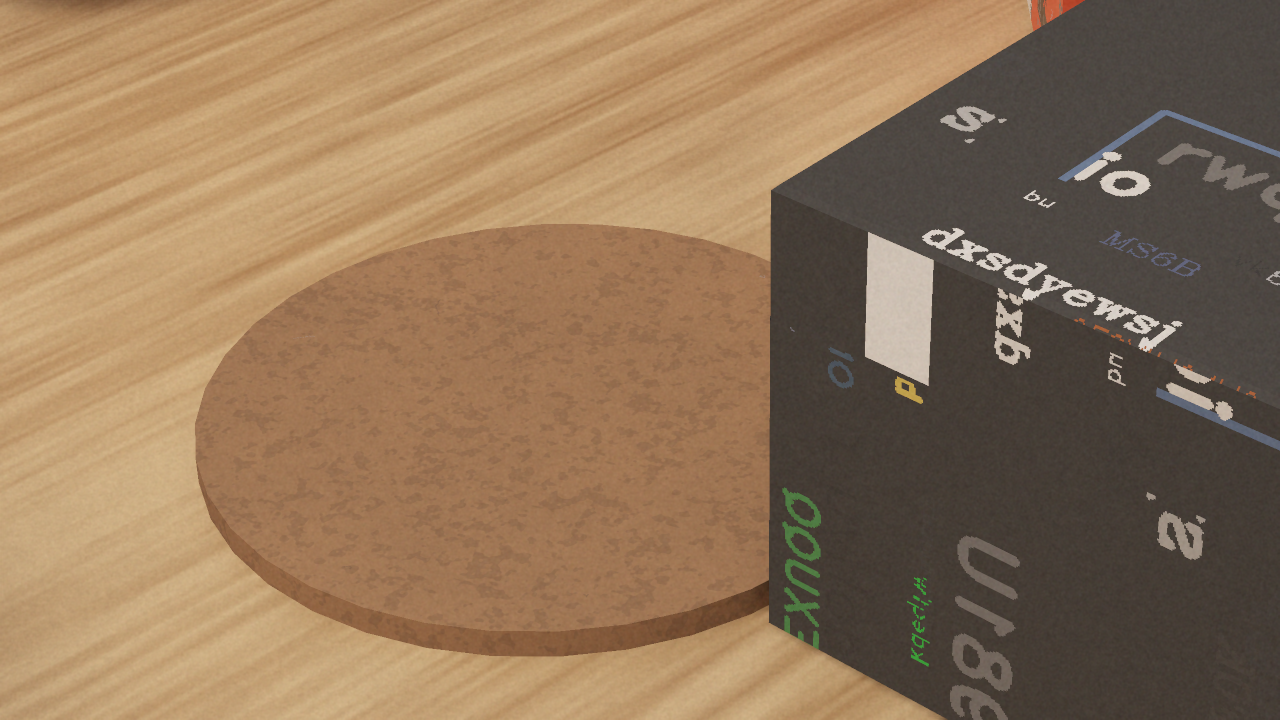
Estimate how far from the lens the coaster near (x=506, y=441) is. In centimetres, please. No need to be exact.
39cm, roughly.
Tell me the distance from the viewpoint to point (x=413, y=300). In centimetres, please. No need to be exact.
Estimated at 42cm.
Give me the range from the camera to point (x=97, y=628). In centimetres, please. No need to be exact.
Roughly 36cm.
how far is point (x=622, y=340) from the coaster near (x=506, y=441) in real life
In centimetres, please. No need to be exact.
It's about 3cm.
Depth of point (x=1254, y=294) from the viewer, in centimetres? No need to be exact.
Roughly 30cm.
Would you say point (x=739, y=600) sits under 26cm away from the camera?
no
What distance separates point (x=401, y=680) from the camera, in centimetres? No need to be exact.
It's about 35cm away.
